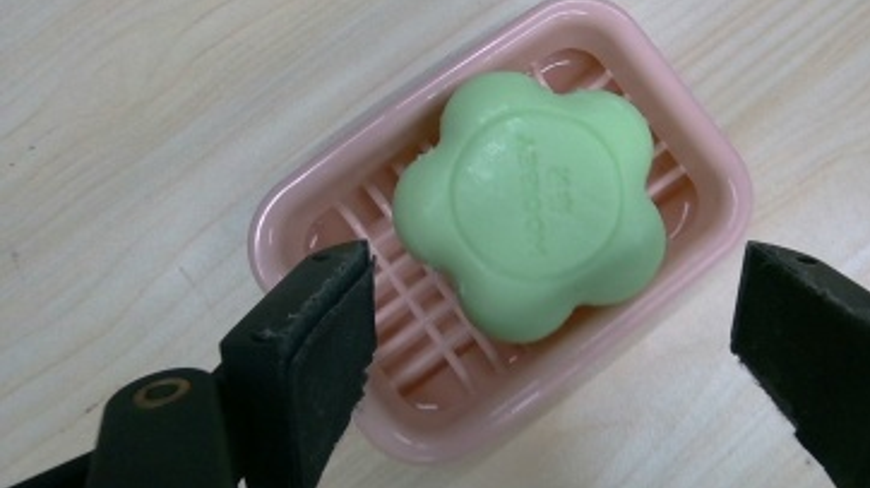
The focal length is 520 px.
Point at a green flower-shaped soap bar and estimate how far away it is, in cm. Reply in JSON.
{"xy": [525, 212], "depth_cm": 11.6}
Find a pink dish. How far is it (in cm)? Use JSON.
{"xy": [462, 385], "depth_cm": 14.3}
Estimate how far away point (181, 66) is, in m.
0.17
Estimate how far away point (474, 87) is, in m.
0.12
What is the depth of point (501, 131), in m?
0.12
